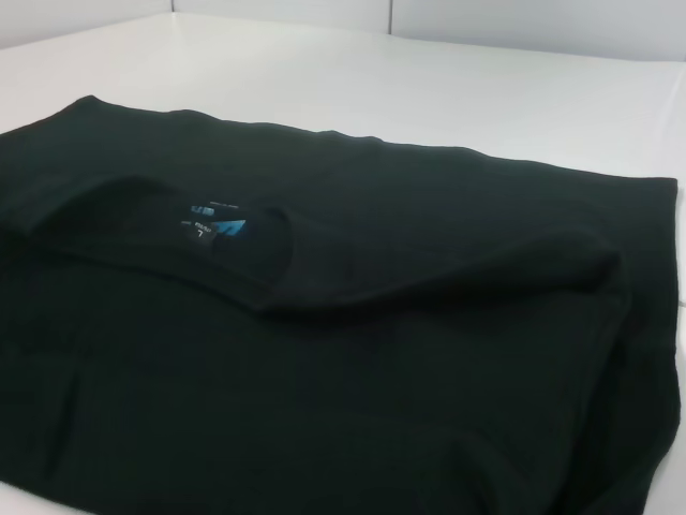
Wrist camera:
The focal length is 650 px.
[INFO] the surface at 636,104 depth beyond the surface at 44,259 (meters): 0.277
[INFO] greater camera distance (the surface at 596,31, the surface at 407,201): surface at 596,31
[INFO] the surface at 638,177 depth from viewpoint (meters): 0.480
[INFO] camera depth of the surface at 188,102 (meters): 0.649
